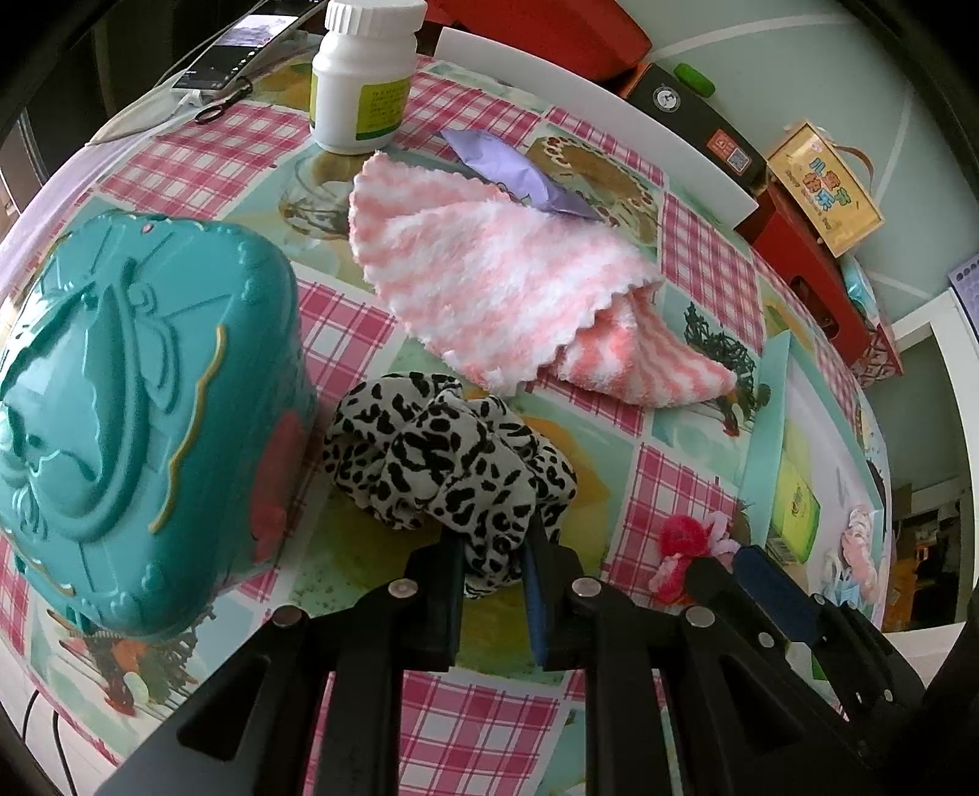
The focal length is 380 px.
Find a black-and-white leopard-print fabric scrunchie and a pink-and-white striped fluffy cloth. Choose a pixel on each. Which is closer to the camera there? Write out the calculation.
Black-and-white leopard-print fabric scrunchie: at (441, 460), depth ≈ 9.8 cm
Pink-and-white striped fluffy cloth: at (490, 282), depth ≈ 15.6 cm
Depths: 9.8 < 15.6
Closer to the camera: black-and-white leopard-print fabric scrunchie
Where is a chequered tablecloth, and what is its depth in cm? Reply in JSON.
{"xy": [478, 723], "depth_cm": 11.1}
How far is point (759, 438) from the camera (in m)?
0.192
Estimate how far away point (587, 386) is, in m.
0.153
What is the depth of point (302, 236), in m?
0.147
